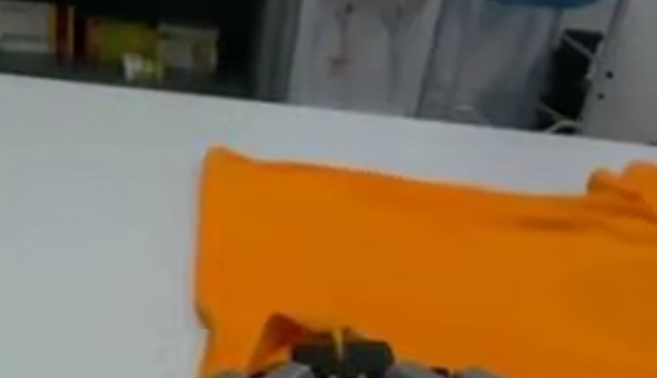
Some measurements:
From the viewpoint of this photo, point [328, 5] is 1.5 meters away.
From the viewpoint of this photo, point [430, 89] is 2.0 meters away.
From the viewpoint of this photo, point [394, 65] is 1.6 meters away.
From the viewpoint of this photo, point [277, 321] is 0.4 meters away.
